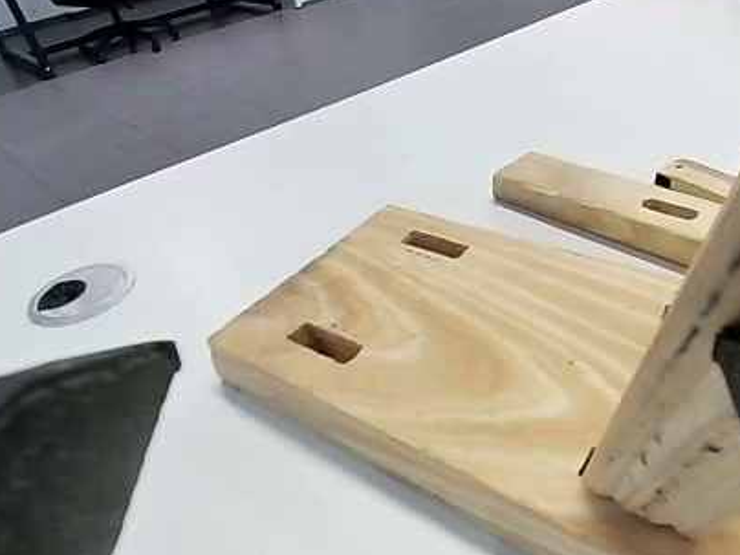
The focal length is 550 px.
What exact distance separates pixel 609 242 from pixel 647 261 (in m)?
0.025

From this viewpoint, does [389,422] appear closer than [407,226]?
Yes

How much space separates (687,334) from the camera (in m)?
0.087

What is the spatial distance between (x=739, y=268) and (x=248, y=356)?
7.32 inches

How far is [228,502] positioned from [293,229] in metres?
0.199

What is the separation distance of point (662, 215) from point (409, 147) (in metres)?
0.207

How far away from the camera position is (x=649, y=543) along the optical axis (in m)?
0.144

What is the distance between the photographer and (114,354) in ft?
0.269

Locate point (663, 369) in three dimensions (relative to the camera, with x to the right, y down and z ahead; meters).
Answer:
(0.054, 0.017, 0.098)

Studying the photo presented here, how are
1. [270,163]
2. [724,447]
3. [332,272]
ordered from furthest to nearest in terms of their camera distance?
[270,163] > [332,272] > [724,447]

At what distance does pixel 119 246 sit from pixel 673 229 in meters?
0.329

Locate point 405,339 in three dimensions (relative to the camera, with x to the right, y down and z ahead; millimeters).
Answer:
(15, 26, 225)

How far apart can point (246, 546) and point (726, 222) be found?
0.180m

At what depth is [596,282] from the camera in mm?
237

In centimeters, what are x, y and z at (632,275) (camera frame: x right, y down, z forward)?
(11.6, -0.1, 23.9)

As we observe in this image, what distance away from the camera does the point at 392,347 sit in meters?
0.223

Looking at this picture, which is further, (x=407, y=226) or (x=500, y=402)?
(x=407, y=226)

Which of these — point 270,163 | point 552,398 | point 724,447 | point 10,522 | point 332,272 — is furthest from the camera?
point 270,163

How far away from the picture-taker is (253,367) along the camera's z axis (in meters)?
0.227

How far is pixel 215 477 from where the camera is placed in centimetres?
21.5

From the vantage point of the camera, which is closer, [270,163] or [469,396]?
[469,396]

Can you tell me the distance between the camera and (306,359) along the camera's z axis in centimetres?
22.4

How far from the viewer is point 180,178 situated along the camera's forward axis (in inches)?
17.08
